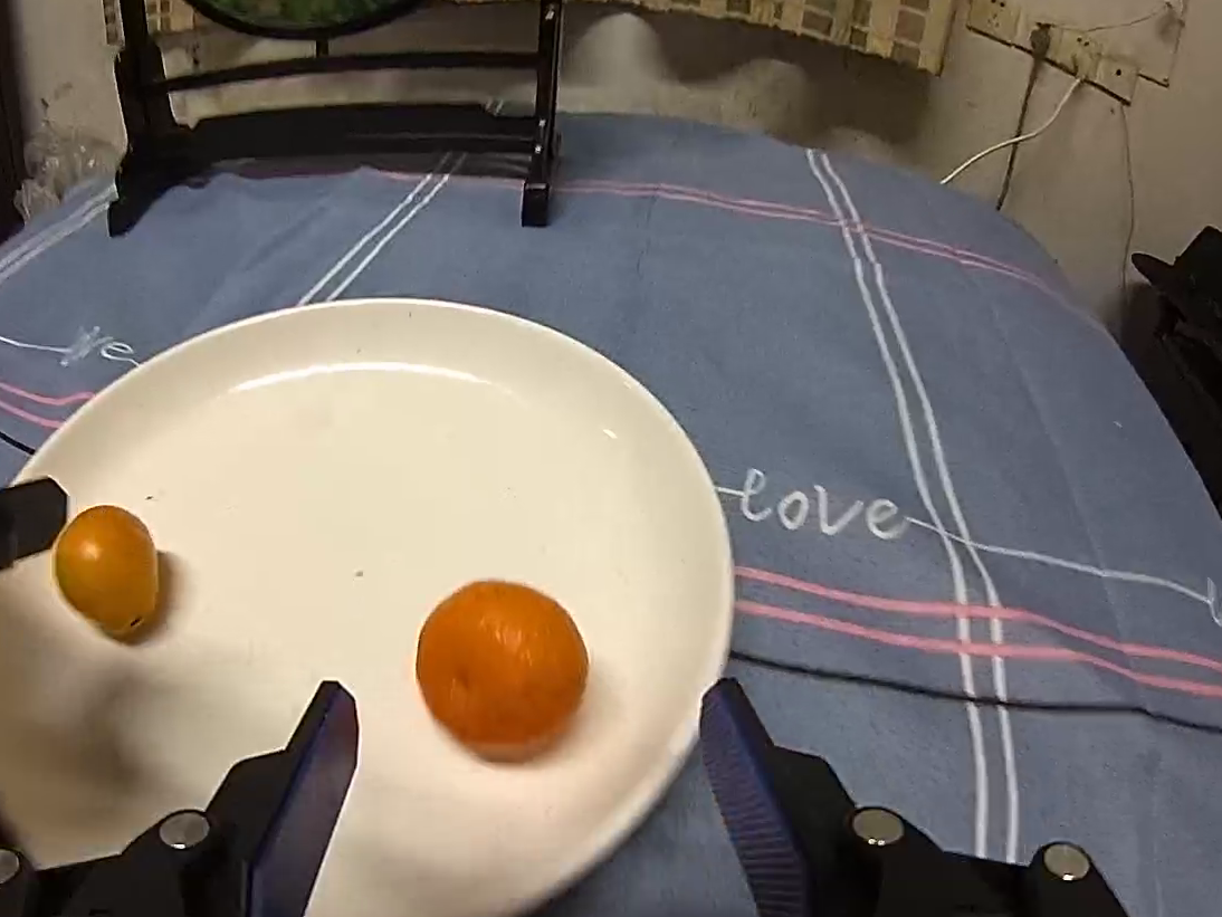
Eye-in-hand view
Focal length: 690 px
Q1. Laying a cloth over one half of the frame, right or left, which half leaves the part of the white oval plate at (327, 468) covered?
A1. left

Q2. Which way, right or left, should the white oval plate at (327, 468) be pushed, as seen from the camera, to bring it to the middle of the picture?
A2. right

